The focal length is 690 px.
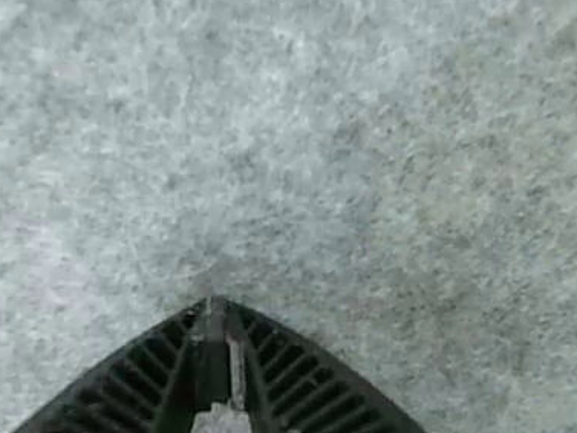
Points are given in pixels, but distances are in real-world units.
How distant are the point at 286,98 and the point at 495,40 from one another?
4.4 cm

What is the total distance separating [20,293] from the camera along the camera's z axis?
0.475 feet

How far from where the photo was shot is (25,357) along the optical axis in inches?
5.82

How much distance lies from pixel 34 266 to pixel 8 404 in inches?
1.26

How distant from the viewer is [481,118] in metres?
0.147

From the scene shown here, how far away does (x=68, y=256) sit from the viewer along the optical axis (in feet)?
0.473

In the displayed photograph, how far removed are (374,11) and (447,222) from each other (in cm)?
4.7

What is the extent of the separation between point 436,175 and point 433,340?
1.48 inches

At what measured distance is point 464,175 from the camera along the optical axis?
0.149 m

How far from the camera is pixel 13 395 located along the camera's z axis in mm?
150

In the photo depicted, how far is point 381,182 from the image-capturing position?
0.483ft

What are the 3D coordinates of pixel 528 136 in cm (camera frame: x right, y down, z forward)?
(5.1, -1.7, 14.8)

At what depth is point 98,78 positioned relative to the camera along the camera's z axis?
0.450 ft

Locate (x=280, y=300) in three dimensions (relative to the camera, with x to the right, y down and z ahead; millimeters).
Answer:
(-2, 18, 151)
